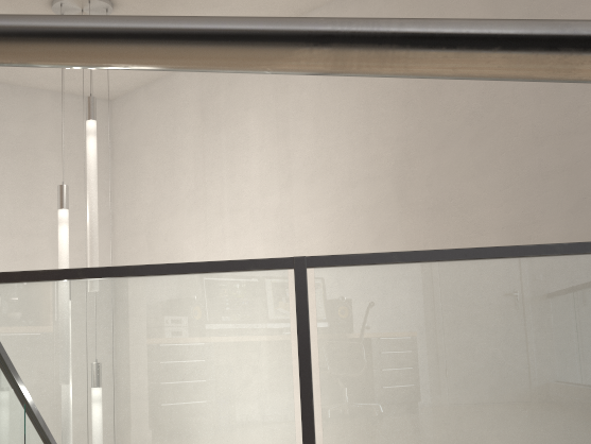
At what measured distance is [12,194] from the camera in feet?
22.7

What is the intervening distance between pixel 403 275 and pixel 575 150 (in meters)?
1.10

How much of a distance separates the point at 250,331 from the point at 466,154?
162 cm

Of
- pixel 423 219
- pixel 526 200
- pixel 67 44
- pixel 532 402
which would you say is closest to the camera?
pixel 67 44

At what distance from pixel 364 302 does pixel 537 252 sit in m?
0.75

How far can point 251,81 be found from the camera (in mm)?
6271

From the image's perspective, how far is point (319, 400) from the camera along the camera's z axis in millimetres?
5622

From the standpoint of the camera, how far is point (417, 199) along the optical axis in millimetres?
5147

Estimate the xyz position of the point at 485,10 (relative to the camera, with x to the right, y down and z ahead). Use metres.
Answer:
(0.98, -1.09, 4.88)

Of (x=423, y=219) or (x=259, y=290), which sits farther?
(x=423, y=219)

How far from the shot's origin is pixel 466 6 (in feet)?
16.3

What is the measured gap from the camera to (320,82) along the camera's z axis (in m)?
5.77

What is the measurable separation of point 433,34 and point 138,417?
3941 mm

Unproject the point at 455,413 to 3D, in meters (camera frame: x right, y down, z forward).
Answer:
(0.66, 0.79, 3.94)

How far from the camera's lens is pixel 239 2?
5.66 meters

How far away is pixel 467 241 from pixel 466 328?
0.98m

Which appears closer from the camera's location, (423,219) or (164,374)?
(164,374)

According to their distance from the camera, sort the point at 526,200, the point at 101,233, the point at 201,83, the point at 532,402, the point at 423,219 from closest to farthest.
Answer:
the point at 532,402, the point at 526,200, the point at 423,219, the point at 201,83, the point at 101,233

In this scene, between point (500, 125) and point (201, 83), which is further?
point (201, 83)

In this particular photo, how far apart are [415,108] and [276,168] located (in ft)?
3.87

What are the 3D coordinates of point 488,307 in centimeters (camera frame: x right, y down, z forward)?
(81, 36, 399)

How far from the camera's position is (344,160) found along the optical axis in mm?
5583

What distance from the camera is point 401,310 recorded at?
4.01m
